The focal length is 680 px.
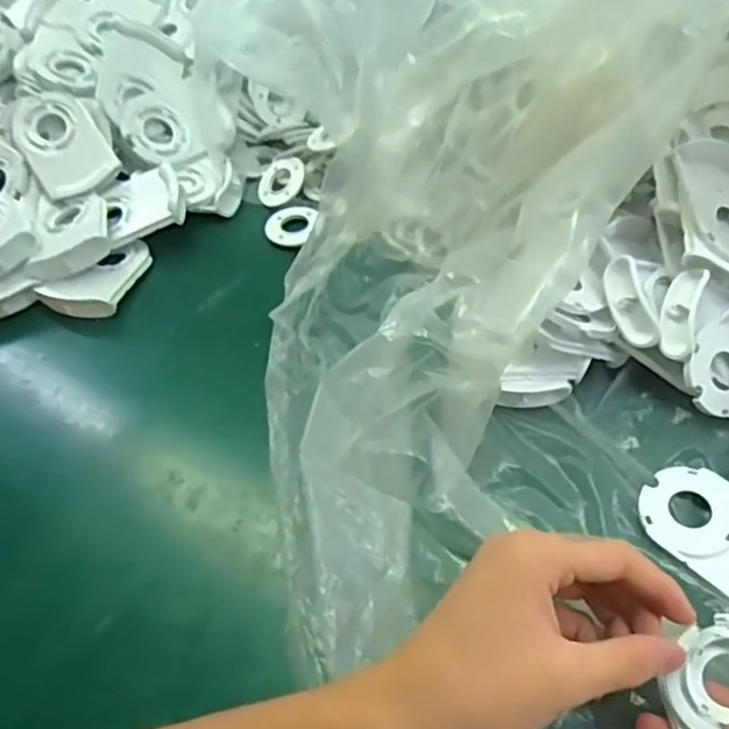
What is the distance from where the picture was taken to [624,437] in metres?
0.390

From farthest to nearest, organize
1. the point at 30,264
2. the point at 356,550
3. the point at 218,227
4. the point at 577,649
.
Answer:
1. the point at 218,227
2. the point at 30,264
3. the point at 356,550
4. the point at 577,649

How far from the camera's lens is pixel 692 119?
17.78 inches

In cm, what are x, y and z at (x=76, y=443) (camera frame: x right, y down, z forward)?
(-17.6, 5.3, 44.9)

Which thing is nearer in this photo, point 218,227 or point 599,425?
point 599,425

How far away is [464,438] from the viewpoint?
1.223ft

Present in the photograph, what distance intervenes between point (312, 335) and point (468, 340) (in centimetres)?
14.5

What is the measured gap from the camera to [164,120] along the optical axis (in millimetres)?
588

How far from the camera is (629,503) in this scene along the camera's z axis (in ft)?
1.176

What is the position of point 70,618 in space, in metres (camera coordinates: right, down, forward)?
(-0.148, 0.134, 0.361)

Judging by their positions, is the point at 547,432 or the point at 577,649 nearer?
the point at 577,649

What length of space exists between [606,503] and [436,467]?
0.097 meters

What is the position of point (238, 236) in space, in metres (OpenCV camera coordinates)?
(-0.093, -0.095, 0.561)

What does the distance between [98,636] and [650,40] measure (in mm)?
473

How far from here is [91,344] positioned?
1.681 feet

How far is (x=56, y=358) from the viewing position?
0.503m

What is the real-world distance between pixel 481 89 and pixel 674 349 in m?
0.197

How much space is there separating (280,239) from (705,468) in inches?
13.71

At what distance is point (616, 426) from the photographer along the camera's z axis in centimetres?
39.5

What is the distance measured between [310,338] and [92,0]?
0.402 metres

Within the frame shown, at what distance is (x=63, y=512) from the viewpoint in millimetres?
405

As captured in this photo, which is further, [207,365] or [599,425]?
[207,365]

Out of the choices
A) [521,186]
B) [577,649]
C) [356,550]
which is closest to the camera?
[577,649]
